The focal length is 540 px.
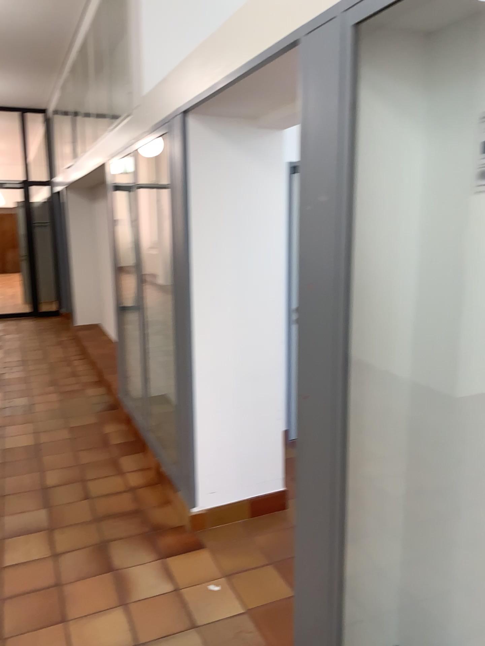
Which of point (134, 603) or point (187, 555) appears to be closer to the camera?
point (134, 603)

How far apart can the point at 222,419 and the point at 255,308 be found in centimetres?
63

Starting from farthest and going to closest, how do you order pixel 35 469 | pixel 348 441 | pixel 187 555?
pixel 35 469, pixel 187 555, pixel 348 441

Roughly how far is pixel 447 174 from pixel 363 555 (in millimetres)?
1276

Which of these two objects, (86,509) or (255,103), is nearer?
(255,103)

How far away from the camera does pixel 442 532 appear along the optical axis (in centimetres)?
169

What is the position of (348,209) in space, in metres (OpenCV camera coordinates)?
(0.30, -0.30, 1.51)

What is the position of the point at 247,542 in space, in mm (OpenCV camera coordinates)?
(32, 1179, 2793)

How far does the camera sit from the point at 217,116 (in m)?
2.58

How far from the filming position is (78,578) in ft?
8.24

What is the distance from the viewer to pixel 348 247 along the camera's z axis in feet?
5.06

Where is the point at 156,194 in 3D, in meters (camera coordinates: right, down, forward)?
(-0.67, -0.96, 4.23)

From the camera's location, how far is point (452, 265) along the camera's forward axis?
1588mm

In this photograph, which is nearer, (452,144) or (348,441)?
(452,144)

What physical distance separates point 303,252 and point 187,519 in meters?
2.00

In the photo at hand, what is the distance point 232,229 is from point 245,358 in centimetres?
69

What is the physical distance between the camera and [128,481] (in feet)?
11.3

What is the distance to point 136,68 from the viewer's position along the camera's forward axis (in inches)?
134

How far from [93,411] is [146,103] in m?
2.74

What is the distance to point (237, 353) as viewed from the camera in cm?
287

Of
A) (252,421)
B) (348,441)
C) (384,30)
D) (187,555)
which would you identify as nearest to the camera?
(384,30)

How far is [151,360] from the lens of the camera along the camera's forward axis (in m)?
3.88

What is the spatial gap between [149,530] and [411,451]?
1.68 meters
